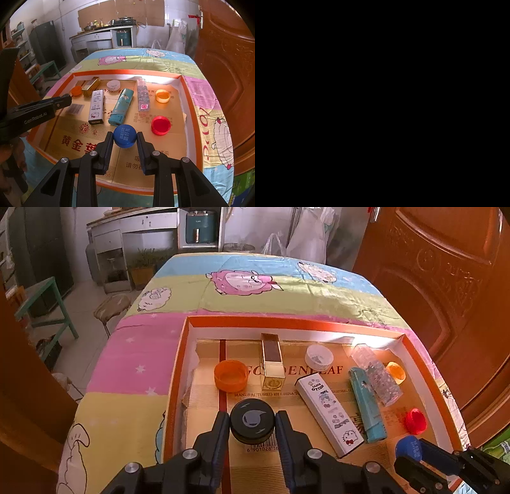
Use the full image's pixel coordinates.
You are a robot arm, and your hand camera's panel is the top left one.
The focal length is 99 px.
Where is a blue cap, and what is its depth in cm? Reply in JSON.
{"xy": [125, 135], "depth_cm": 11.6}
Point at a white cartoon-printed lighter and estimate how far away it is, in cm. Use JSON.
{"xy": [96, 106], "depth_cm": 17.1}
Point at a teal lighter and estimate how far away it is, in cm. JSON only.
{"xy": [120, 106], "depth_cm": 16.7}
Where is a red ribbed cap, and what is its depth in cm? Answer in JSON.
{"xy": [161, 124], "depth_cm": 14.3}
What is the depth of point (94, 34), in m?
1.200
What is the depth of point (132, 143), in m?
0.113
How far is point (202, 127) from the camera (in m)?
0.142
